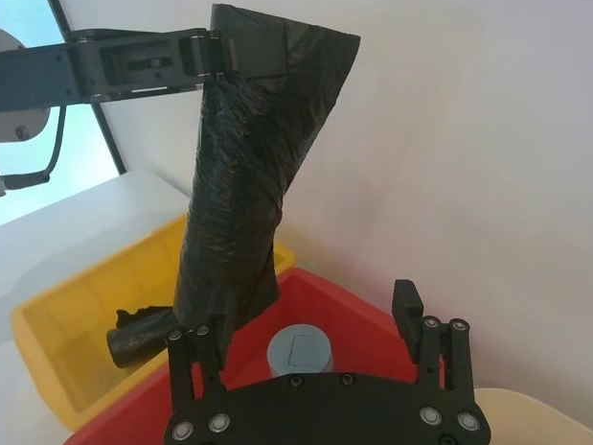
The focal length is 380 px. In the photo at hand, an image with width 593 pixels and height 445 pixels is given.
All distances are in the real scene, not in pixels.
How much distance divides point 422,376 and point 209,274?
119 mm

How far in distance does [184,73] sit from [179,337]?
101 millimetres

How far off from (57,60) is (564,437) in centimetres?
35.0

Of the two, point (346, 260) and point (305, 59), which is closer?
point (305, 59)

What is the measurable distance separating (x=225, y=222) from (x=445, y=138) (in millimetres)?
168

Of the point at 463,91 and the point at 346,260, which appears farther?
the point at 346,260

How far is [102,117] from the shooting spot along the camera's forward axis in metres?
0.908

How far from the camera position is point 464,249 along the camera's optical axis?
290 millimetres

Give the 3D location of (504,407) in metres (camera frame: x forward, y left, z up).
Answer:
(0.255, -0.143, -0.127)

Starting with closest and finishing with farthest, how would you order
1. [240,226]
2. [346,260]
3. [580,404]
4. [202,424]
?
[202,424] → [240,226] → [580,404] → [346,260]

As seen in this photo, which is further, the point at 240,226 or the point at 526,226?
the point at 526,226

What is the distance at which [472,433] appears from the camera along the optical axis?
3.73 inches

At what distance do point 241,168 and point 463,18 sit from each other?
6.25 inches

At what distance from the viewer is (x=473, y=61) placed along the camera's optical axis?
222 mm

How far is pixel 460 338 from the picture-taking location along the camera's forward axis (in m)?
0.144

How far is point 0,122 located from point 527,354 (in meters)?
0.378

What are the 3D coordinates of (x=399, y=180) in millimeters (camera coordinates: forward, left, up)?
(310, -85, 34)

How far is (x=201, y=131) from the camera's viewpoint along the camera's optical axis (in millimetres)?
172

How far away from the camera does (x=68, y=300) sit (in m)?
0.420

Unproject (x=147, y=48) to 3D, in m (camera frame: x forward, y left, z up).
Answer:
(0.141, 0.056, 0.065)

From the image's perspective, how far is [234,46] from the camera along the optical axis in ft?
0.478

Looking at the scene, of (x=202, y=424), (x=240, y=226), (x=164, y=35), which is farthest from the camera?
(x=240, y=226)

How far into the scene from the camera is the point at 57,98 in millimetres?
168
